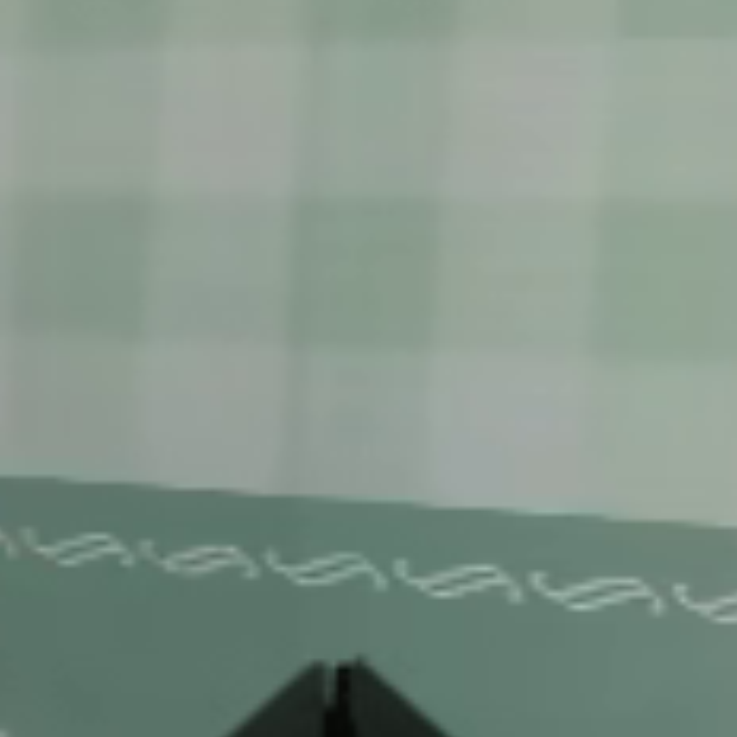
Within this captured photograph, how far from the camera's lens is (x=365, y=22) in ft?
1.254

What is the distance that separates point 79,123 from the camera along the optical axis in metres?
0.403

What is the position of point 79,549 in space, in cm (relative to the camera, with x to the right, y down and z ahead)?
(-8.2, 5.1, 40.7)

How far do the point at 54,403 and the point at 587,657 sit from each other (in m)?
0.162

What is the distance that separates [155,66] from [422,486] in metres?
0.135

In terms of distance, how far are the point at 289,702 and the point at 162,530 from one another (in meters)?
0.229

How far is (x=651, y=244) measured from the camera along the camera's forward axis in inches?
14.47

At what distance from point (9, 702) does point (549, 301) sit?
0.192m

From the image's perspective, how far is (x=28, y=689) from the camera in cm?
41.2

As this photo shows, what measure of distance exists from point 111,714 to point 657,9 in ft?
0.784

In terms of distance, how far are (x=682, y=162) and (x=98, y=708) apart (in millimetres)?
218

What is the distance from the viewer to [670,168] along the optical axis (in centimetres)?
36.6

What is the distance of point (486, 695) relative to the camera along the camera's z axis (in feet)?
1.245

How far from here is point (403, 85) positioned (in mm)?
381

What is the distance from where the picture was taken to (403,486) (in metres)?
0.385

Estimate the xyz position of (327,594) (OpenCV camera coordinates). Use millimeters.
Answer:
(-11, 61, 391)

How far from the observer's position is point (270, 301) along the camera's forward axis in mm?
392

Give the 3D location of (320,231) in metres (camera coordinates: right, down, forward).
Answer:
(-0.013, -0.036, 0.388)
